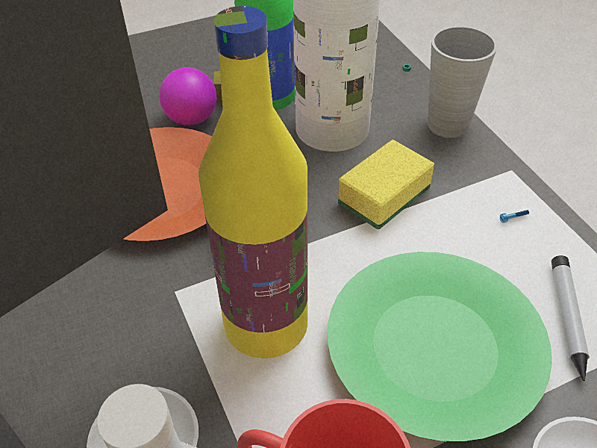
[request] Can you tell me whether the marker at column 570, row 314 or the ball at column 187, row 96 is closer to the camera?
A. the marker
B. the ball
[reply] A
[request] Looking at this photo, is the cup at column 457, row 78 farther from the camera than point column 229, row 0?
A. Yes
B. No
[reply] B
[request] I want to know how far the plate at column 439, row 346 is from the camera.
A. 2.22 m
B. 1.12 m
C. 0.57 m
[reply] C
